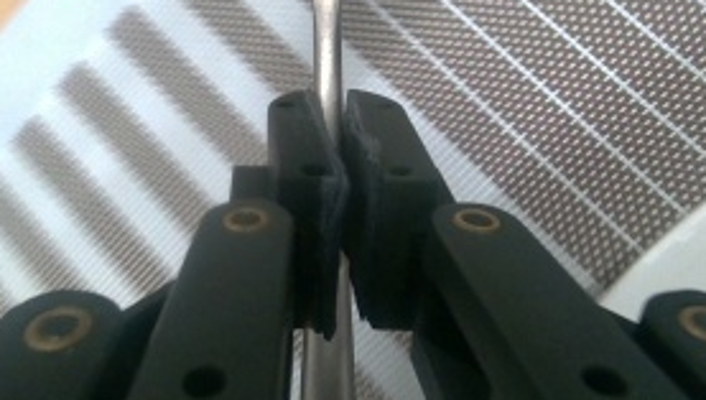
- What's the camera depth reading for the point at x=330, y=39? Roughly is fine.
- 122 mm
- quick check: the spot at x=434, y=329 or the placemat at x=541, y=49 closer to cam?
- The spot at x=434, y=329
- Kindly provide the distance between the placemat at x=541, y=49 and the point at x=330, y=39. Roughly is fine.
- 53 mm
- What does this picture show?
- It shows a close-up of a black gripper with its jaws around a slender metal handle above a woven brown and white striped mat.
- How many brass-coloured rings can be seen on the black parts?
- There are four brass-coloured rings.
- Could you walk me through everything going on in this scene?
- A black two-fingered gripper reaches in from the bottom, with its jaws around a slim, shiny metal piece that looks like a utensil handle. Beneath it lies a woven surface with brown and white stripes, like a placemat. Part of a smooth white object shows at the right edge.
